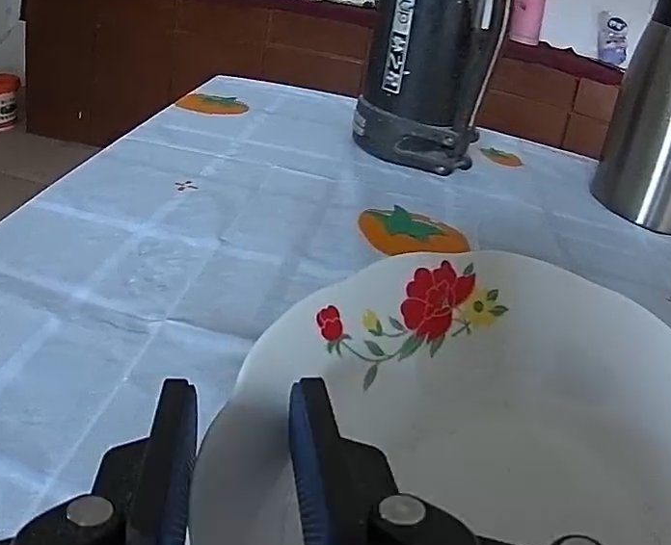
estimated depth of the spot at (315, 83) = 223 centimeters
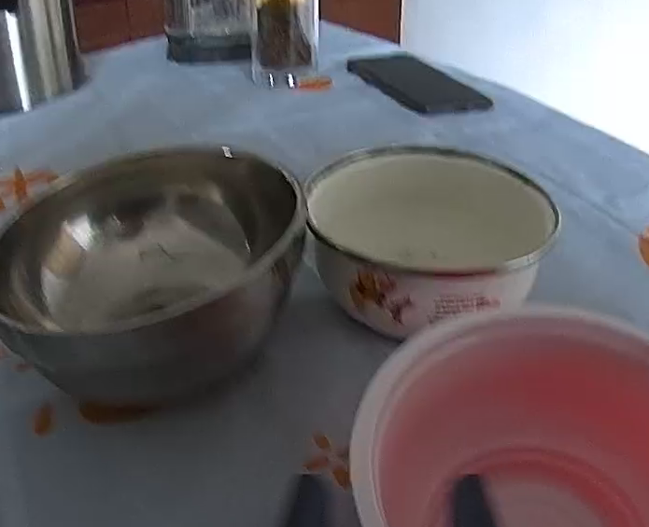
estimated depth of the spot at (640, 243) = 29 centimeters
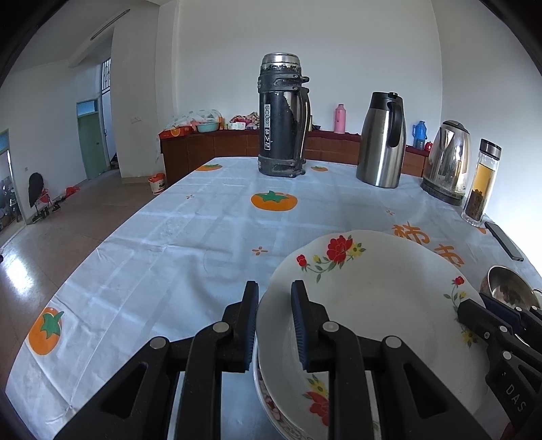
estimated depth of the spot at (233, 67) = 196 centimeters
